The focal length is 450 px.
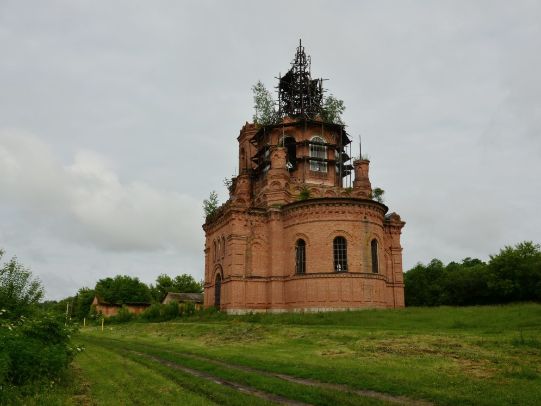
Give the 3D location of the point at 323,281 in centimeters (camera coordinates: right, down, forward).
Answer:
(369, 550, 3163)

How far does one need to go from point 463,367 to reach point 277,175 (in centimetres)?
2613

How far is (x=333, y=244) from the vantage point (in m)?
32.4

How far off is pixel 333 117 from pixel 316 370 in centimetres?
3419

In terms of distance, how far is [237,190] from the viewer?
41417 millimetres

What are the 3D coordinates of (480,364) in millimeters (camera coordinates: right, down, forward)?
(5482, 4199, 11761)

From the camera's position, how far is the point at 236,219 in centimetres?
3482

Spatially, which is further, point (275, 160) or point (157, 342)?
point (275, 160)

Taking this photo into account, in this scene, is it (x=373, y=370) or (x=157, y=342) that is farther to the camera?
(x=157, y=342)

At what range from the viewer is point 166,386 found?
1083cm

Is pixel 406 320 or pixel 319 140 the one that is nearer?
pixel 406 320

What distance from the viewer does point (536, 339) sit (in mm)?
14149

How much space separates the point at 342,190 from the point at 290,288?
32.9 ft

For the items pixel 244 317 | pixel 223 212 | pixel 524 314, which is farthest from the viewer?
pixel 223 212

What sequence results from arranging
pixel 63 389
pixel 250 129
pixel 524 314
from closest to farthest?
1. pixel 63 389
2. pixel 524 314
3. pixel 250 129

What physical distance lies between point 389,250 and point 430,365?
2641cm

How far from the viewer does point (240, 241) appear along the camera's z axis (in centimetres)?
3470

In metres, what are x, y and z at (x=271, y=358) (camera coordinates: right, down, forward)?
(0.04, 5.06, 14.70)

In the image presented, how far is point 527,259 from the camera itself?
4335cm

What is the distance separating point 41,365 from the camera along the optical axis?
986 centimetres

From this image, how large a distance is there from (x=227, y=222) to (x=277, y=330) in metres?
14.9

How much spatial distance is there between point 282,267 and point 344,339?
16.2 metres

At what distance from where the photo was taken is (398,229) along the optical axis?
3818cm
